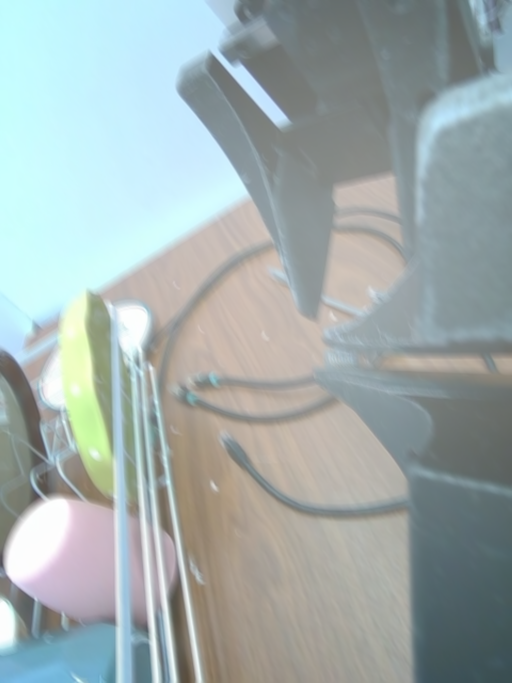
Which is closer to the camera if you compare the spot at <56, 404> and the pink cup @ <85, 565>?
The pink cup @ <85, 565>.
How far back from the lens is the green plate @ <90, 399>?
290 millimetres.
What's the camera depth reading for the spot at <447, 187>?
32 millimetres.
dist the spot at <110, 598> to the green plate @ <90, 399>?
135 millimetres.
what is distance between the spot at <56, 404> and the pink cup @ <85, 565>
341 millimetres.
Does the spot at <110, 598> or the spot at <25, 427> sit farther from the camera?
The spot at <25, 427>.
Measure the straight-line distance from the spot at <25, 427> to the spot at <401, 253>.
459 millimetres.
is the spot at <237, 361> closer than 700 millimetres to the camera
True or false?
True.
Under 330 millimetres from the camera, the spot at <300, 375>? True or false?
False.
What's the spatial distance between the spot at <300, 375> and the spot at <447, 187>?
402 millimetres.
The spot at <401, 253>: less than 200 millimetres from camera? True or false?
False.
